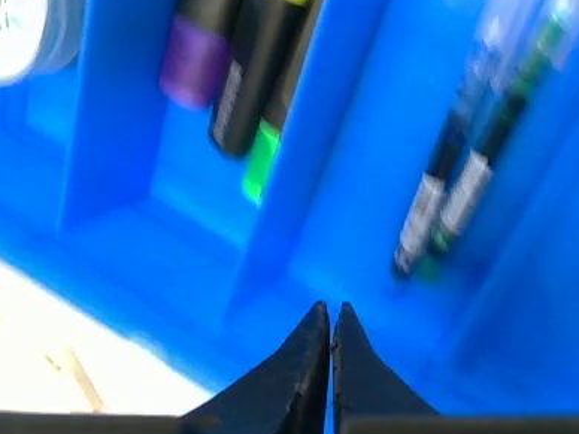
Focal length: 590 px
(1) From this vantage point, how far off is pixel (324, 351)?
Solution: approximately 12 cm
(2) How far do you reckon pixel (236, 254) is from pixel (324, 351)?
Solution: approximately 17 cm
(3) Compute the depth of pixel (290, 61) in camera coordinates.
Solution: approximately 23 cm
(4) Need depth of pixel (533, 197) from the camera.
Solution: approximately 22 cm
(5) Quick check: how far is pixel (411, 240) from pixel (533, 197)?
Solution: approximately 5 cm
